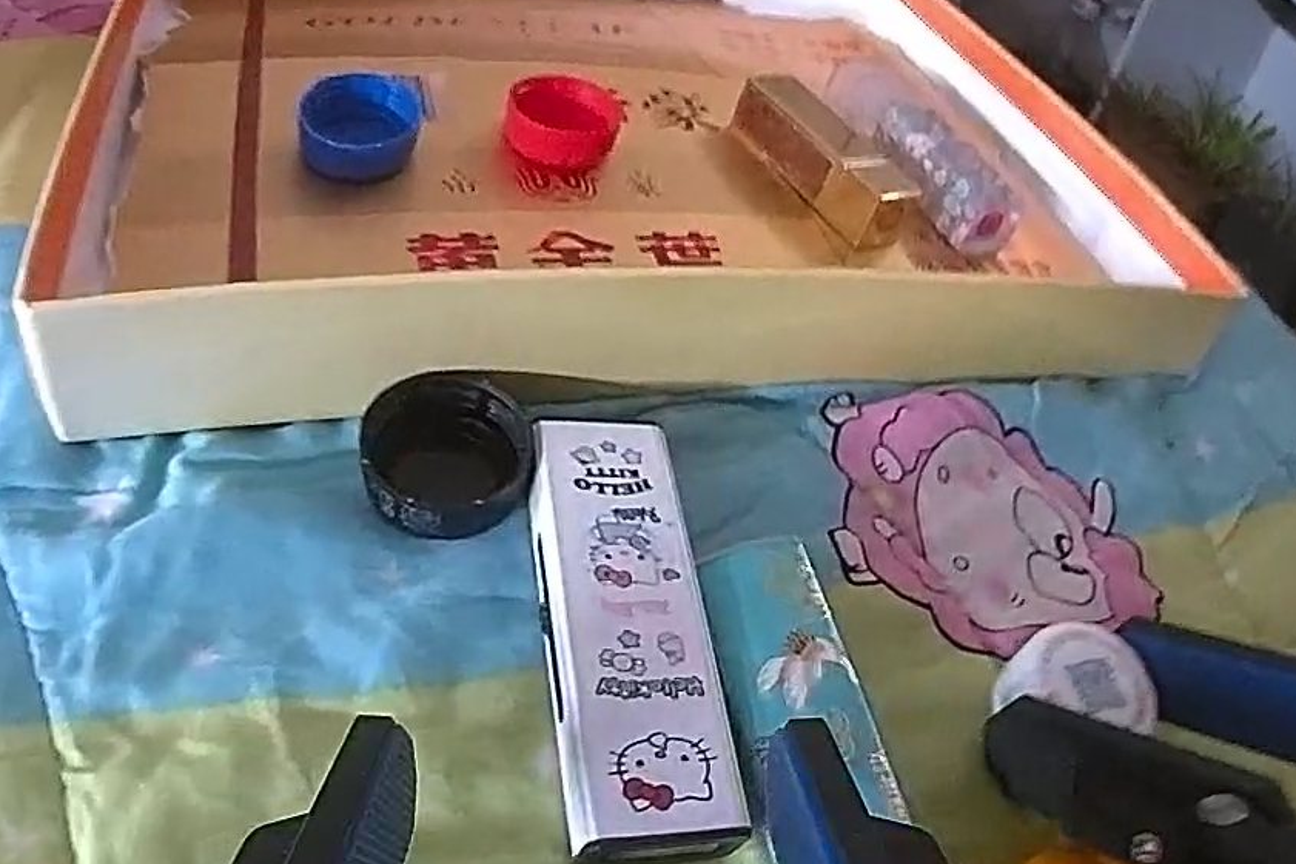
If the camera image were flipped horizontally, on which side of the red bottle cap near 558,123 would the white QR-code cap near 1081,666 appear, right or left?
left
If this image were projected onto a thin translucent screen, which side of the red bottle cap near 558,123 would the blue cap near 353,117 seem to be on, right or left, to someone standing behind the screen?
right
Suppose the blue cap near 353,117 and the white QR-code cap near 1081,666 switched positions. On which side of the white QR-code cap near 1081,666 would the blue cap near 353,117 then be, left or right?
right
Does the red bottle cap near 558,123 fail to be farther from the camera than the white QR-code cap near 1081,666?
no
